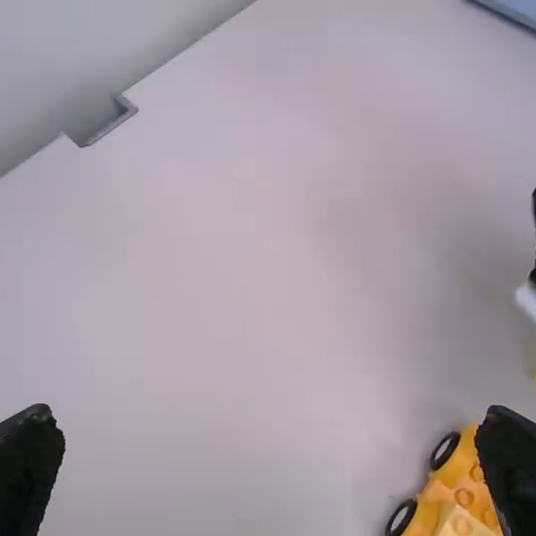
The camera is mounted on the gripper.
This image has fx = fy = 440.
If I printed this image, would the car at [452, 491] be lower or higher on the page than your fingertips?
Lower.

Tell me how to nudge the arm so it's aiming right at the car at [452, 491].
10.5 centimeters to the right, 14.5 centimeters down.

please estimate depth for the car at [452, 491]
24.3 centimeters.

